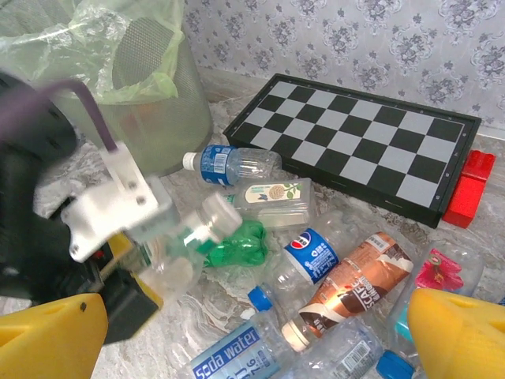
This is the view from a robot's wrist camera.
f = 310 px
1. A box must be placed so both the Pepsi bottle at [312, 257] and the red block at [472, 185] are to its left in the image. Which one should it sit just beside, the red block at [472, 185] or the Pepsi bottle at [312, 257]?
the red block
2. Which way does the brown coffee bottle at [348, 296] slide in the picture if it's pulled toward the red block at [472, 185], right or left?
right
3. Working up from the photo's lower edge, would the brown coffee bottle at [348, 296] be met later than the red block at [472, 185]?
no
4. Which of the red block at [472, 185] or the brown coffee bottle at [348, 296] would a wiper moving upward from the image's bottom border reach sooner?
the brown coffee bottle
